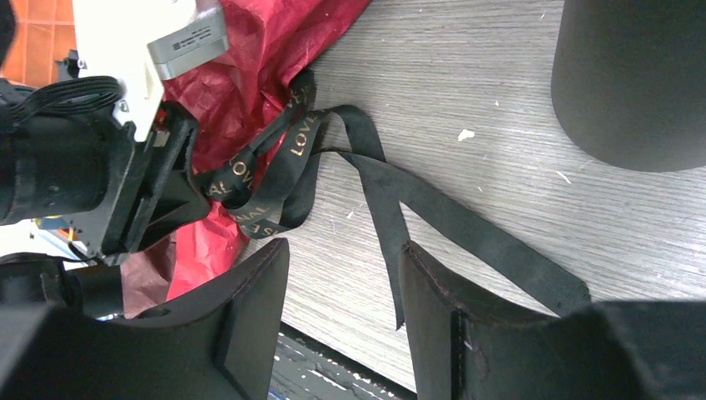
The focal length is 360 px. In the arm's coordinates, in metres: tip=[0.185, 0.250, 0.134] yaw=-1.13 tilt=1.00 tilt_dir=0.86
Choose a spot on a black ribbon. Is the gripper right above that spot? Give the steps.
Black ribbon: at (285, 191)
Spot straight below the gripper: (436, 230)
Gap right in the image ≈ -0.107 m
Gap up in the image ≈ 0.029 m
Image right, in the arm's axes = (cos(yaw), sin(yaw)) = (cos(-1.13), sin(-1.13)) = (0.427, -0.904)
Image up, in the arm's axes = (-sin(yaw), cos(yaw)) = (0.904, 0.427)
Move = gap right × image right + gap up × image up = -0.107 × (0.427, -0.904) + 0.029 × (0.904, 0.427) = (-0.019, 0.109) m
Goal = tip + move = (0.185, 0.250) + (-0.019, 0.109) = (0.166, 0.359) m
Distance to move = √((-0.019)² + 0.109²) = 0.111 m
Lined up (within 0.02 m)? 0.111 ≥ 0.02, so no
